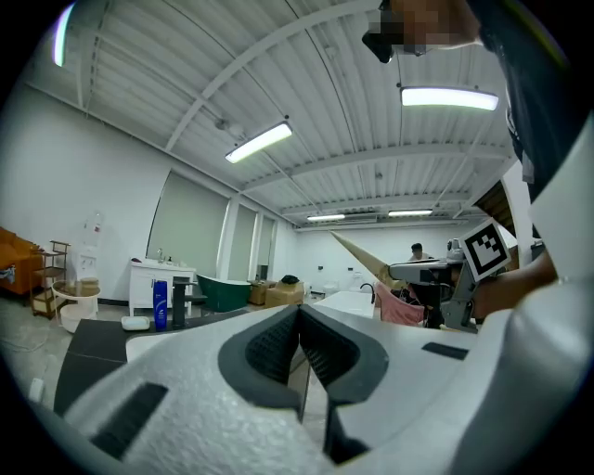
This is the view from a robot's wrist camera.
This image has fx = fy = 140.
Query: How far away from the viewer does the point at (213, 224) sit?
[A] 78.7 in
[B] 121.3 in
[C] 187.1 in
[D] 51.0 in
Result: [B]
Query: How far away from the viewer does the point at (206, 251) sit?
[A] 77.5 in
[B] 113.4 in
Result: [B]
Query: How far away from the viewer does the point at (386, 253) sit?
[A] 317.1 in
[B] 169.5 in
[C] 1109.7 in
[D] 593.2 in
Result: [B]
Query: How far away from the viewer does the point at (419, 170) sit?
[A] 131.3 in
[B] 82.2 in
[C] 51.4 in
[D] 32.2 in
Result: [B]
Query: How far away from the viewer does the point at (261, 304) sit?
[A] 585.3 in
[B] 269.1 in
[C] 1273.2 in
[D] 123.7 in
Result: [D]
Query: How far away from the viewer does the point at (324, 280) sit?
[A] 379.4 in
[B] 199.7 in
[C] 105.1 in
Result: [B]
